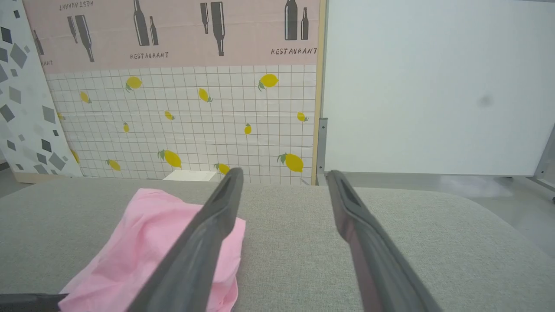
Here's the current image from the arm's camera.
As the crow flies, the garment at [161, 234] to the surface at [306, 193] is 278 millimeters.
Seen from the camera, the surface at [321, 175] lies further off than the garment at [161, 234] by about 861 millimeters.
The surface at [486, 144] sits 970 millimeters from the camera.
